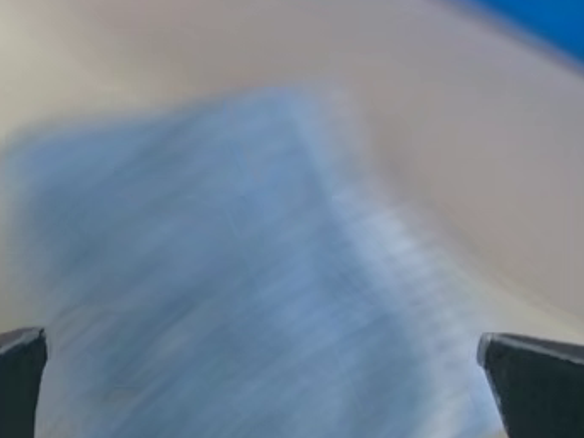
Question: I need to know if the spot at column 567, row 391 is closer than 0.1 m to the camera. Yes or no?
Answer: Yes.

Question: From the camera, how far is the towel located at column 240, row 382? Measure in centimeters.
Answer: Approximately 19.3 cm.

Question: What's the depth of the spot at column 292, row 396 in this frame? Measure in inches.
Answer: Approximately 7.7 in.

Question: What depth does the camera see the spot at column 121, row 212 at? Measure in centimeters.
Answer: Approximately 22.6 cm.

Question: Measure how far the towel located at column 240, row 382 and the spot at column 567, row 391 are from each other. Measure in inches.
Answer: Approximately 4.8 in.

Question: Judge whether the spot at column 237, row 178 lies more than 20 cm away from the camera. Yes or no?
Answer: Yes.

